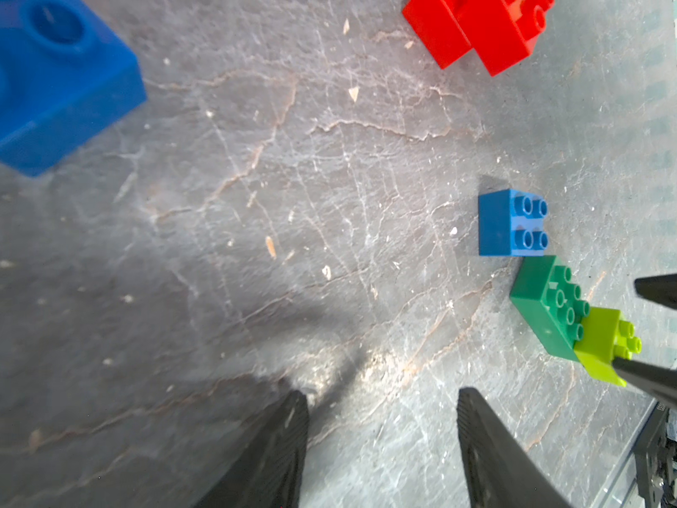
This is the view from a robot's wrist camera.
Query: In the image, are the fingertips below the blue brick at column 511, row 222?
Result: yes
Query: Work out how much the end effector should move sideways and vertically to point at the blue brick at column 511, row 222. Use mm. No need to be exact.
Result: right 67 millimetres, up 34 millimetres
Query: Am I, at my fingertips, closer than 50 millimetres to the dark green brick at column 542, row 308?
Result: no
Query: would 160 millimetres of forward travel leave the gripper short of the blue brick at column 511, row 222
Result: no
